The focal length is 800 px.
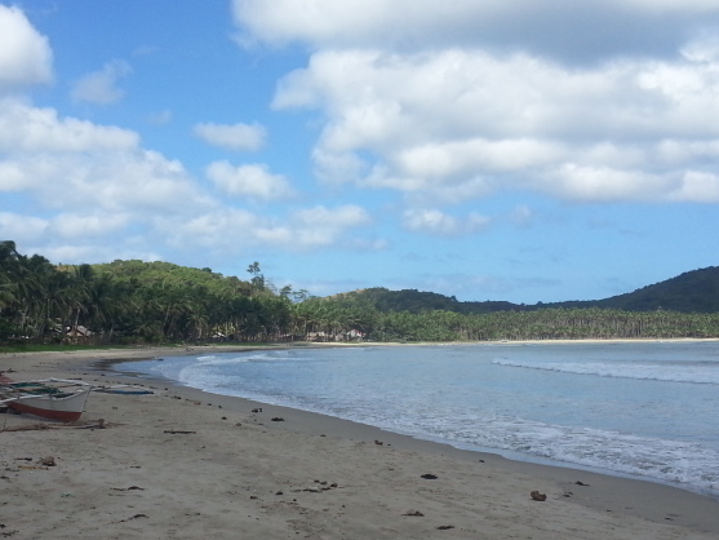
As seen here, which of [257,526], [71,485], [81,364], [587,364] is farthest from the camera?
[587,364]

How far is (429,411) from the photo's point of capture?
23584 mm

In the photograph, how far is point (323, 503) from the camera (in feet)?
29.5

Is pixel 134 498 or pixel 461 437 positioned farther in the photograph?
pixel 461 437

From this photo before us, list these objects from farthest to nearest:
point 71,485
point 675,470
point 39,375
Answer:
point 39,375 → point 675,470 → point 71,485

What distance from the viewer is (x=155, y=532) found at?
6.91 metres

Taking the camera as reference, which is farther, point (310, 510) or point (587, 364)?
point (587, 364)

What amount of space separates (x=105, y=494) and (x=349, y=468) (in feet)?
14.1

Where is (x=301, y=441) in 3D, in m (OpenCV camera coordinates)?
(-1.11, 3.26, 14.96)

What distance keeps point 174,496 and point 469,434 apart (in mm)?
10493

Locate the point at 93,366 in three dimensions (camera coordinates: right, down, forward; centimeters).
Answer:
(-1626, 592, 4773)

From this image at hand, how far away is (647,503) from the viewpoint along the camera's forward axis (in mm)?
10634

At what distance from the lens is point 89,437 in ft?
43.3

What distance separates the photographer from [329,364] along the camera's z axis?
2373 inches

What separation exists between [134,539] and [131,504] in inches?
57.3

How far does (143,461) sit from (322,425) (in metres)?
8.34

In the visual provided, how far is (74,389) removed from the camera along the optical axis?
51.3 ft

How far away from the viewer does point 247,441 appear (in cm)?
1435

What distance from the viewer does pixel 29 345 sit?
7268 cm

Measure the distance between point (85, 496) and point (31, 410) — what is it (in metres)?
7.61

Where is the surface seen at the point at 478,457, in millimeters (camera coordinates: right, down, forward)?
(2113, 3386, 14286)

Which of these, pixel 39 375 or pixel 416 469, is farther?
pixel 39 375

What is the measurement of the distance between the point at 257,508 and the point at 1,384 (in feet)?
32.9
